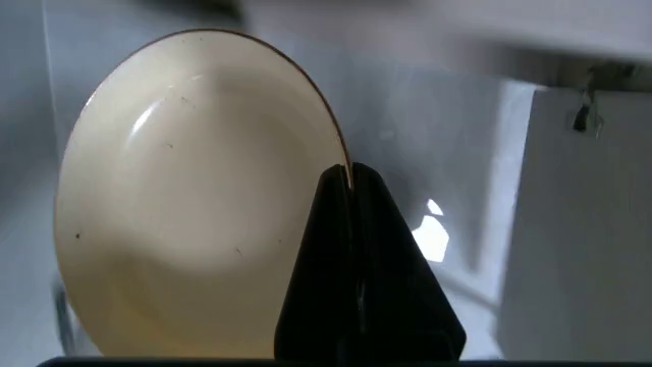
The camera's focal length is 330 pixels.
The point at (128, 241) sits 17 cm from the camera.
The camera is separated from the point at (559, 95) by 38 cm.
In camera coordinates, the point at (303, 34) has a depth of 55 cm.
In terms of distance to the camera, between the point at (568, 322) and the point at (53, 105) the larger belongs to the point at (53, 105).
The segment joining the point at (53, 105) and the point at (559, 95) has a length of 85 cm.
Relative to the camera, the point at (227, 21) sits at a depth of 56 cm.
